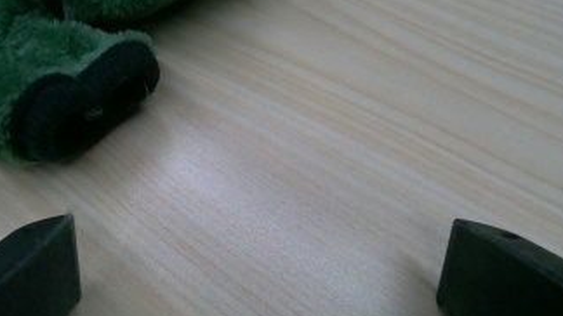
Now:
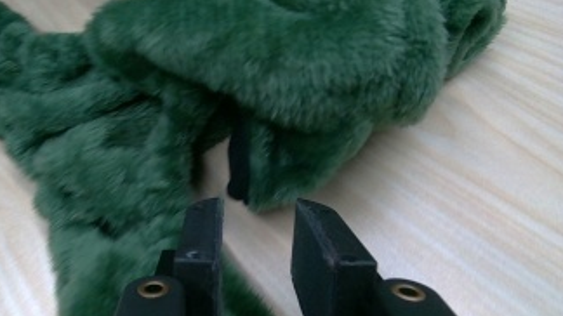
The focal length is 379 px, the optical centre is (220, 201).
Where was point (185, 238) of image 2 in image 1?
on the gripper
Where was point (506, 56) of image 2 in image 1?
out of view
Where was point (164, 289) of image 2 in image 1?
on the gripper
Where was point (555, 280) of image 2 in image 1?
[350, 131]
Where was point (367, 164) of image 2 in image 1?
[166, 50]
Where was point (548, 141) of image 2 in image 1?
[340, 11]
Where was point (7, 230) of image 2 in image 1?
out of view
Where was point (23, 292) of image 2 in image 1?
out of view
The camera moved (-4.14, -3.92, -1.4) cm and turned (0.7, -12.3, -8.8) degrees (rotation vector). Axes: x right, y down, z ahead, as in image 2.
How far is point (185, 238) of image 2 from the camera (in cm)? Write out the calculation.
Match in image 1: it moves with the camera, so can't triangulate
Estimated depth ≈ 7.7 cm
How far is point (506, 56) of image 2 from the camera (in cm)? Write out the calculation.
Match in image 1: out of view, so can't triangulate
Estimated depth ≈ 17.2 cm
